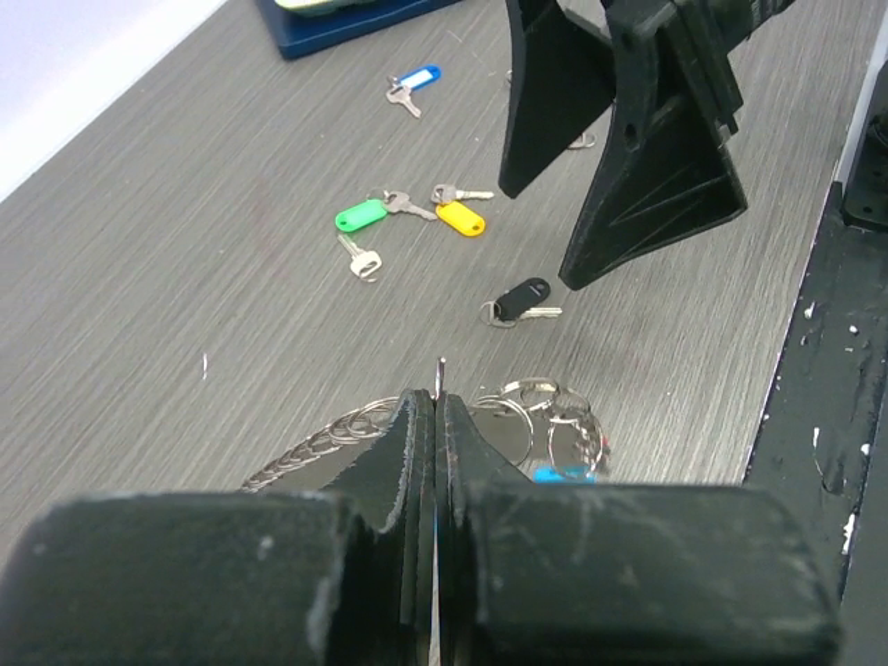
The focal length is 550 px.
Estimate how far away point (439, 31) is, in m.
0.589
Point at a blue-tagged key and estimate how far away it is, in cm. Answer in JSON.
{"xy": [418, 79], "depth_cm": 54.9}
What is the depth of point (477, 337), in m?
0.399
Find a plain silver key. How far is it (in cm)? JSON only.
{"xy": [365, 262], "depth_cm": 44.3}
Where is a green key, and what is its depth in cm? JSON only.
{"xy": [371, 211], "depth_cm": 46.5}
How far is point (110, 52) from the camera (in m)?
0.609
